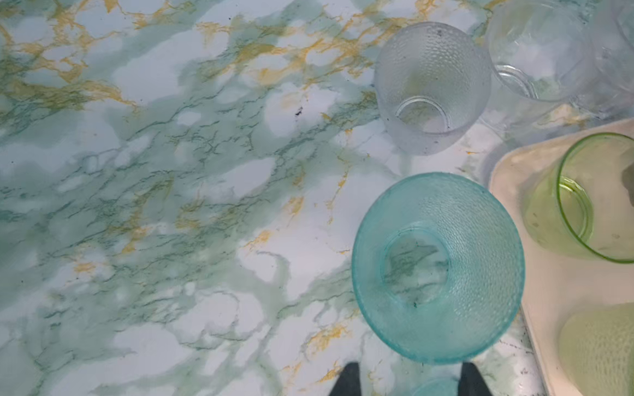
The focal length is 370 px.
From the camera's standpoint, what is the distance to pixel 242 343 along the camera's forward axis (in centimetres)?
28.2

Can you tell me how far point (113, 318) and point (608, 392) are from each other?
1.030 ft

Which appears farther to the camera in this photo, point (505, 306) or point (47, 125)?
point (47, 125)

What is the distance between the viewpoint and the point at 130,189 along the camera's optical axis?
0.316m

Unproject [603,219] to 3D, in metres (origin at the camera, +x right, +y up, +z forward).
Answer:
(0.211, -0.016, 0.233)

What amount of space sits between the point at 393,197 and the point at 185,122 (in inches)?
8.19

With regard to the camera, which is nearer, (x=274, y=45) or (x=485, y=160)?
(x=485, y=160)

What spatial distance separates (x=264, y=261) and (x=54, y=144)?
0.595ft

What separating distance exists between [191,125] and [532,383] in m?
0.316

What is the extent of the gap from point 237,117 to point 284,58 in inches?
2.37

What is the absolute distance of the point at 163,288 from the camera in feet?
0.980

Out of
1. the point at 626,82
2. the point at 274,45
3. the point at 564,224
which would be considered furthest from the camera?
the point at 274,45

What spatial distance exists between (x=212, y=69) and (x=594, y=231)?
328mm

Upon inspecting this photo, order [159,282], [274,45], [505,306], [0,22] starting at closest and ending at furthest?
1. [505,306]
2. [159,282]
3. [274,45]
4. [0,22]

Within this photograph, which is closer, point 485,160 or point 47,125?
point 485,160

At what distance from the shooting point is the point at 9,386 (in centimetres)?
30.3

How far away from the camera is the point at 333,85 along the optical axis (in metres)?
0.307

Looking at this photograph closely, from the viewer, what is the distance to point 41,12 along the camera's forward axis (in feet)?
1.169

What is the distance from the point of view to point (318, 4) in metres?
0.323

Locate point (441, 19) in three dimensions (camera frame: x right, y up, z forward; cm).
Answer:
(11.1, 15.0, 30.3)

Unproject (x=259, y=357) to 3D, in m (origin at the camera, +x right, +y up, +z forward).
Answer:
(-0.035, -0.102, 0.279)

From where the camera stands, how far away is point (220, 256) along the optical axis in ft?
0.971

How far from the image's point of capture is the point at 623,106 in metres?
0.237
